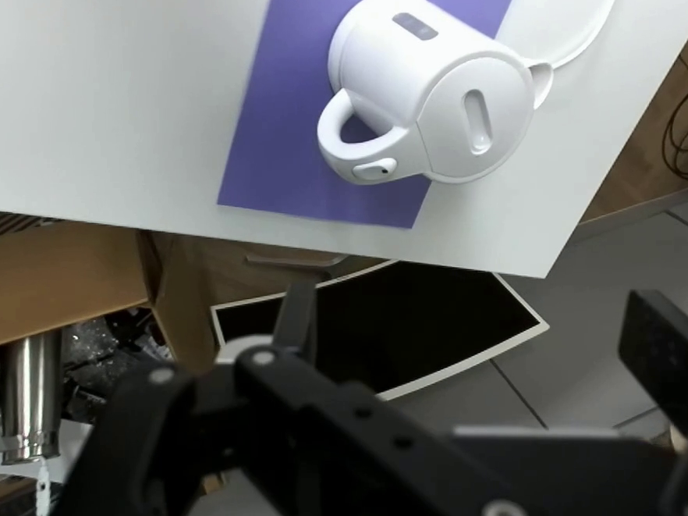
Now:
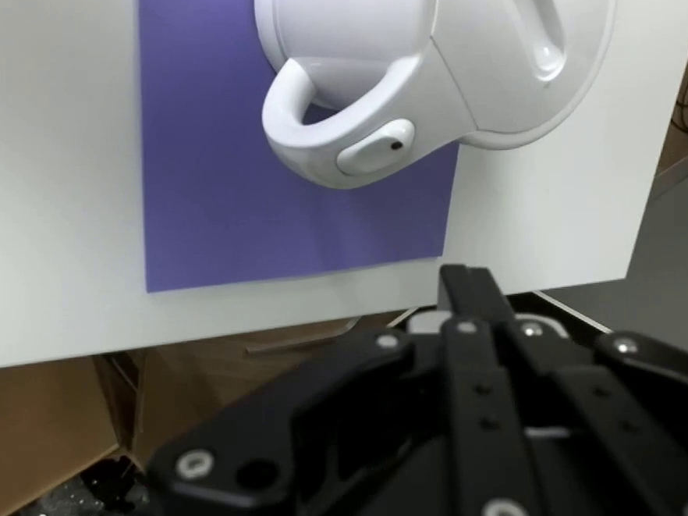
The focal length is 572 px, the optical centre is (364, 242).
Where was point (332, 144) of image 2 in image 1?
[351, 161]
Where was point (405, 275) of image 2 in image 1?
[382, 235]
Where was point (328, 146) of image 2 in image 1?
[348, 161]
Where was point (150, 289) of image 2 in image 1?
[219, 202]
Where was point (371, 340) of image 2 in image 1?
on the gripper
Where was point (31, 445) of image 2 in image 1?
[82, 284]
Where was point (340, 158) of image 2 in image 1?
[354, 168]
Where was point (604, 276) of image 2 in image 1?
[528, 274]
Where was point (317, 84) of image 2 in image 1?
[355, 109]
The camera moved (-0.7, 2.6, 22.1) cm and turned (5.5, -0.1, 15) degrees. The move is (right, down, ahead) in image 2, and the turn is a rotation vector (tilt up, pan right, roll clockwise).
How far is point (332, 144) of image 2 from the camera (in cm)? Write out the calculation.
In image 1: (351, 161)
Lens distortion: small
Corrected for the turn = (351, 161) rotated by (-5.5, 0.1, -15) degrees = (339, 222)
Disparity in y = 222 − 144 = 78 px
Pixels from centre = 222 − 242 = -20 px
Depth = (focal length × move down − pixels from centre × move ahead) ÷ disparity = (572 × 2.6 − (-20) × 22.1) ÷ 78 = (1487.2 − (-442)) ÷ 78 = 1929.2 ÷ 78 = 24.7 cm
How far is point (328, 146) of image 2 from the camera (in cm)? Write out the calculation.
In image 1: (348, 161)
Lens distortion: small
Corrected for the turn = (348, 161) rotated by (-5.5, 0.1, -15) degrees = (336, 223)
Disparity in y = 223 − 146 = 77 px
Pixels from centre = 223 − 242 = -19 px
Depth = (focal length × move down − pixels from centre × move ahead) ÷ disparity = (572 × 2.6 − (-19) × 22.1) ÷ 77 = (1487.2 − (-419.9)) ÷ 77 = 1907.1 ÷ 77 = 24.8 cm
